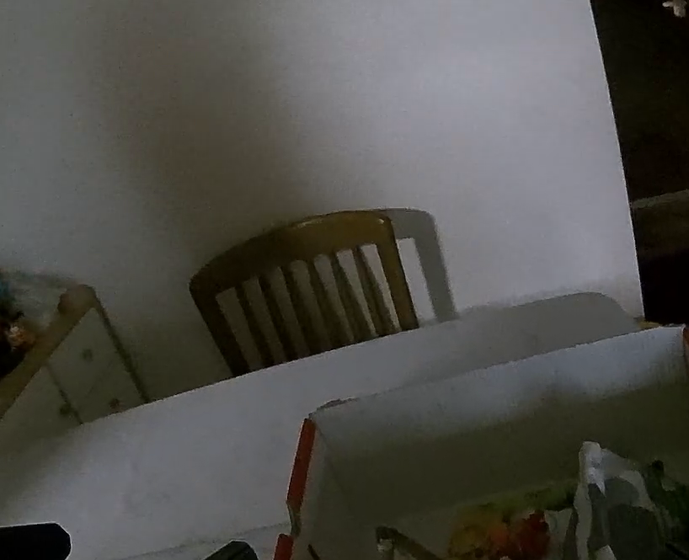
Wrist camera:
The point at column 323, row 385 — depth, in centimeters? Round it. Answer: 71
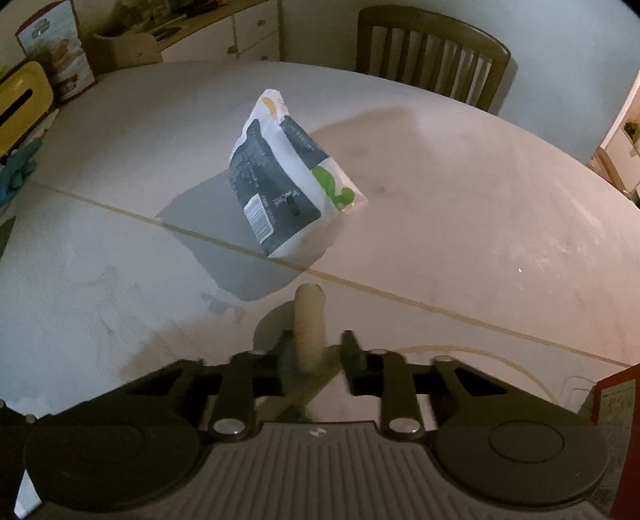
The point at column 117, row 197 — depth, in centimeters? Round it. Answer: 23
